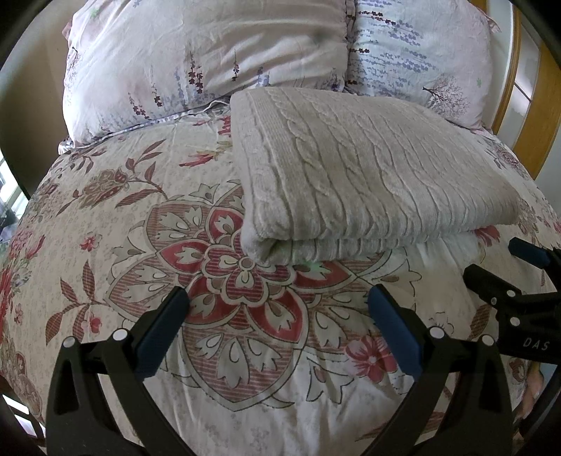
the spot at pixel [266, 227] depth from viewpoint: 9 cm
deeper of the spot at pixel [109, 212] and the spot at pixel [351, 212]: The spot at pixel [109, 212]
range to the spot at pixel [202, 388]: 8 cm
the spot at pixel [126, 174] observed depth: 19 cm
